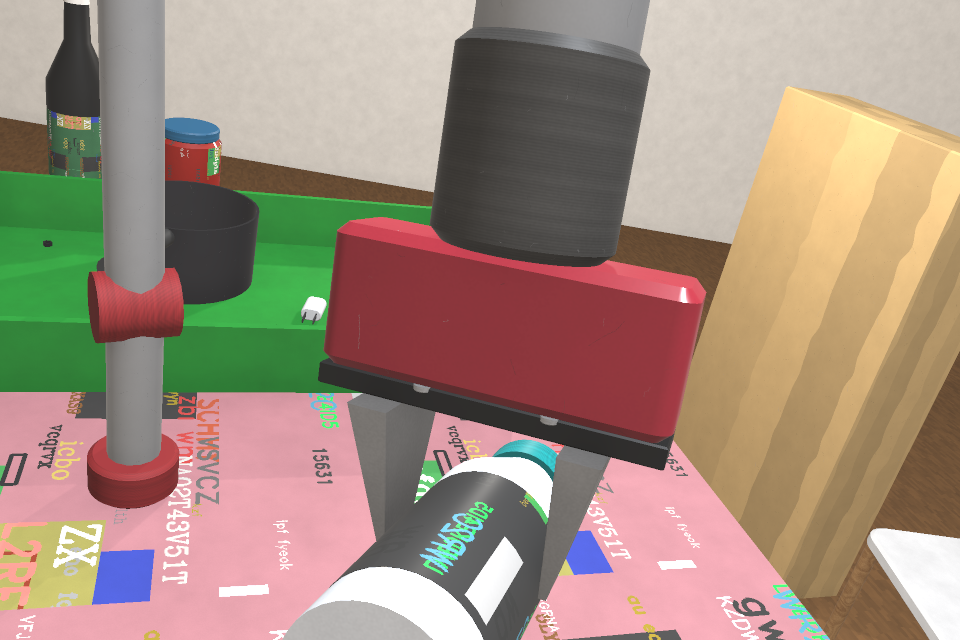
(1) Tell me the distance from the viewpoint to the bottle seen at x=450, y=559.
Solution: 186 mm
(2) The plug seen at x=313, y=309 is it farther from camera than the spot at x=55, y=384? (Y/N)
Solution: Y
(3) Which is closer to the camera if you compare the spot at x=784, y=271 and the spot at x=181, y=210?
Solution: The spot at x=181, y=210
(4) Depth to the spot at x=156, y=519, please.
Solution: 657 mm
(5) So how far away from us is the spot at x=337, y=395 in this picture?
Solution: 867 mm
(6) Which is nearer to the camera, would you say: the spot at x=396, y=375 or the spot at x=248, y=331?
Solution: The spot at x=396, y=375
(7) how far is it the bottle seen at x=450, y=559 to the spot at x=784, y=271
Solution: 2077 mm
